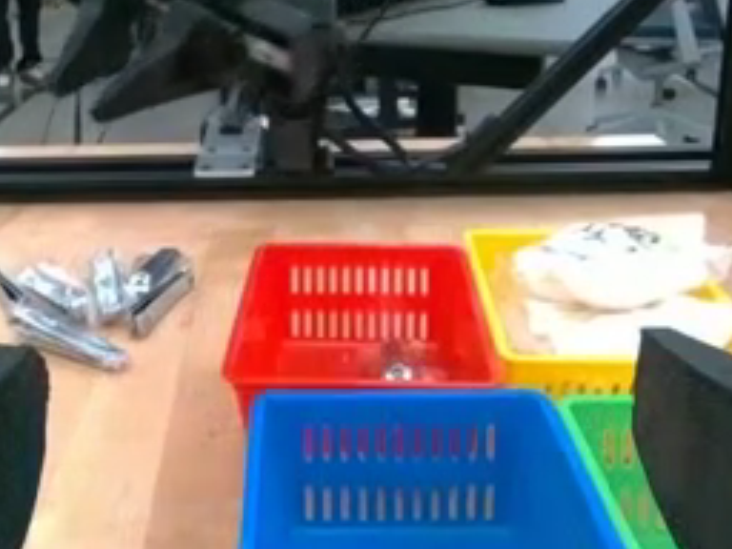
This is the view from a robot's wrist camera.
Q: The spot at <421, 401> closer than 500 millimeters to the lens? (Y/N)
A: Y.
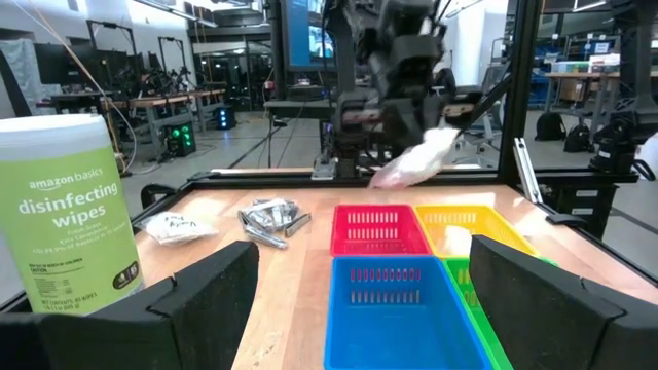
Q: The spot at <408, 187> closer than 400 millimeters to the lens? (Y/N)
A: N.
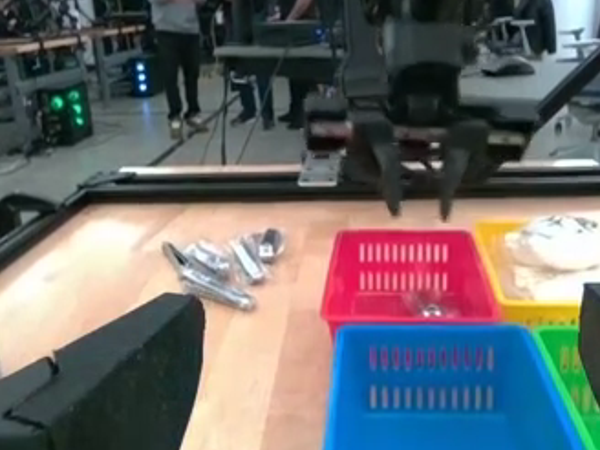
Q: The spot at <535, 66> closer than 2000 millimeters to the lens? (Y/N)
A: Y.
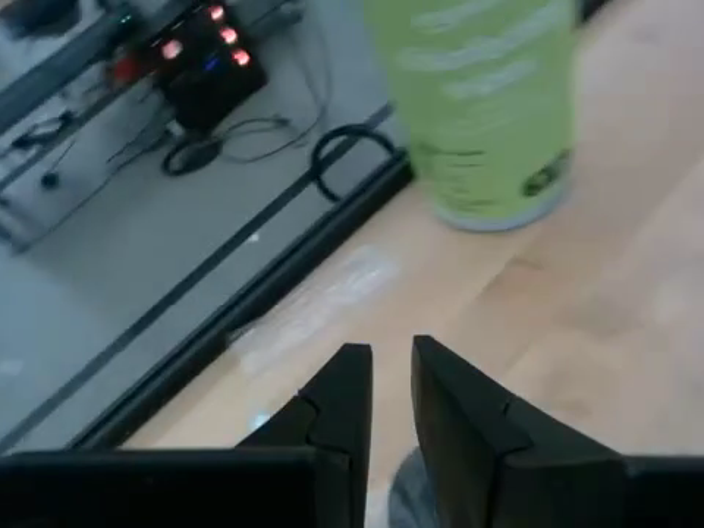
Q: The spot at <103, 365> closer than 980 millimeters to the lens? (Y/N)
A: N.
